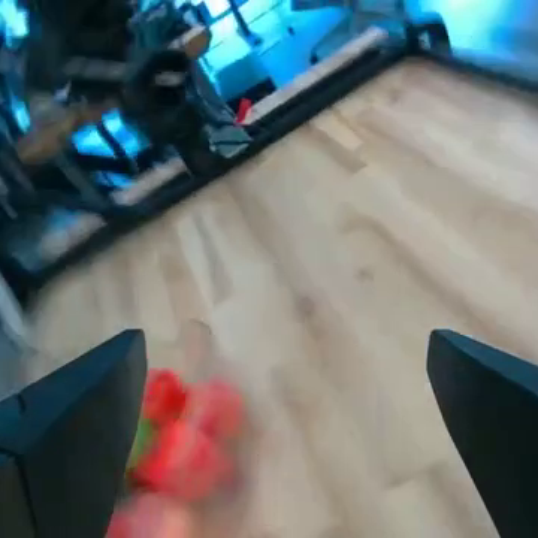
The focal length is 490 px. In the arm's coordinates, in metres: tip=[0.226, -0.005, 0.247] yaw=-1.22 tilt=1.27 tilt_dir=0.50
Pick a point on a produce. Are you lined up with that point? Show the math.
Produce: pixel (184, 435)
Going straight down, the gripper lands: below the image
Error right in the image: about -0.166 m
Error up in the image: about 0.131 m
Image right, in the arm's axes = (cos(yaw), sin(yaw)) = (cos(-1.22), sin(-1.22)) = (0.344, -0.939)
Image up, in the arm's axes = (-sin(yaw), cos(yaw)) = (0.939, 0.344)
Move = error right * image right + error up * image up = -0.166 * (0.344, -0.939) + 0.131 * (0.939, 0.344) = (0.066, 0.201) m
Target = tip + move = (0.226, -0.005) + (0.066, 0.201) = (0.292, 0.196) m
Distance to move = sqrt(0.066^2 + 0.201^2) = 0.212 m
Lined up (within 0.02 m)? 0.212 >= 0.02, so no
